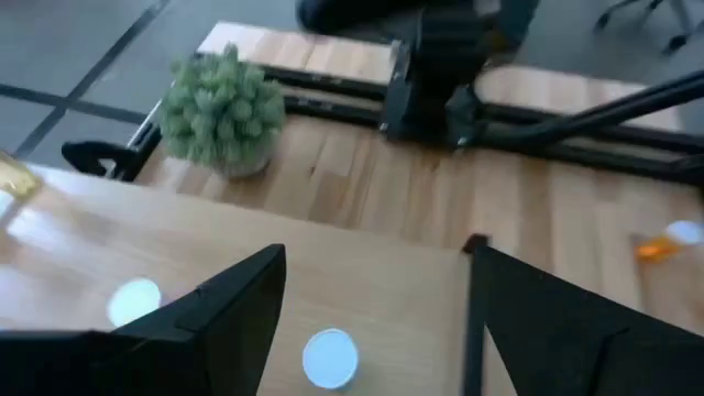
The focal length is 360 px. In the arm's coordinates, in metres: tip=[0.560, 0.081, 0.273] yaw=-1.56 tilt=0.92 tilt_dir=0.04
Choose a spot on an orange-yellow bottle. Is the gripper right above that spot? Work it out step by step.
Orange-yellow bottle: at (683, 234)
Spot straight below the gripper: (378, 347)
Offset right in the image ≈ 0.317 m
Offset up in the image ≈ 0.124 m
Image right, in the arm's axes = (cos(yaw), sin(yaw)) = (cos(-1.56), sin(-1.56)) = (0.011, -1.000)
Image up, in the arm's axes = (-sin(yaw), cos(yaw)) = (1.000, 0.011)
Move = offset right · image right + offset up · image up = 0.317 · (0.011, -1.000) + 0.124 · (1.000, 0.011) = (0.127, -0.316) m
Goal = tip + move = (0.560, 0.081) + (0.127, -0.316) = (0.687, -0.235) m
Length of the move = √(0.127² + (-0.316)²) = 0.341 m
Lined up (within 0.02 m)? 0.341 ≥ 0.02, so no
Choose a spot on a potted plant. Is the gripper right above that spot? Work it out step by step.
Potted plant: at (221, 110)
Spot straight below the gripper: (378, 347)
Offset right in the image ≈ -0.156 m
Offset up in the image ≈ 0.239 m
Image right, in the arm's axes = (cos(yaw), sin(yaw)) = (cos(-1.56), sin(-1.56)) = (0.011, -1.000)
Image up, in the arm's axes = (-sin(yaw), cos(yaw)) = (1.000, 0.011)
Move = offset right · image right + offset up · image up = -0.156 · (0.011, -1.000) + 0.239 · (1.000, 0.011) = (0.237, 0.159) m
Goal = tip + move = (0.560, 0.081) + (0.237, 0.159) = (0.797, 0.240) m
Length of the move = √(0.237² + 0.159²) = 0.285 m
Lined up (within 0.02 m)? 0.285 ≥ 0.02, so no
